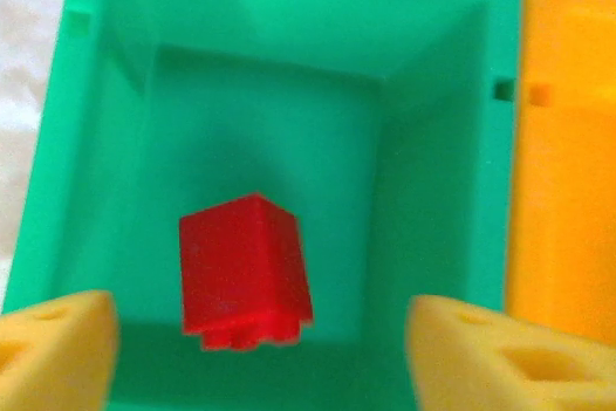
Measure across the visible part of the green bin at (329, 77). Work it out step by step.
True size ~ 11.7 cm
Opposite edges: (38, 150), (505, 233)
Size in pixels = sqrt((505 - 38)**2 + (233 - 150)**2) = 474 px
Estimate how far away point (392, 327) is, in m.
0.152
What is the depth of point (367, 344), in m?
0.175
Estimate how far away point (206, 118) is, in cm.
18.9
